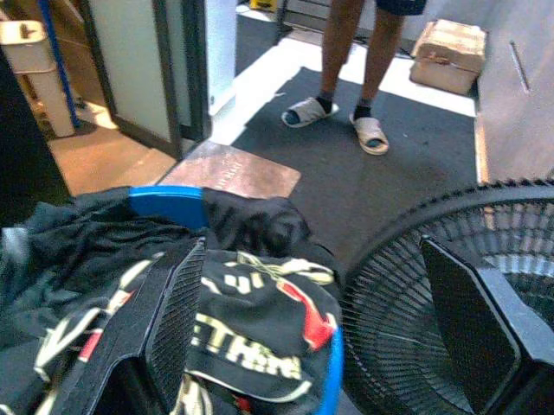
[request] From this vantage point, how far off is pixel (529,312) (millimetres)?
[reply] 73mm
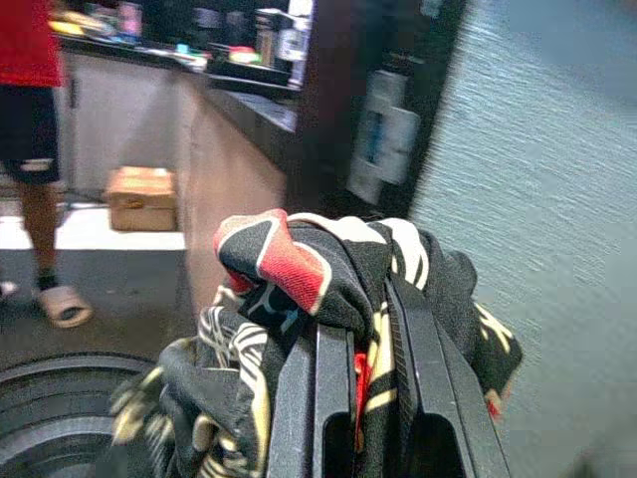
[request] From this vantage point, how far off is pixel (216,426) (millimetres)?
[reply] 99mm
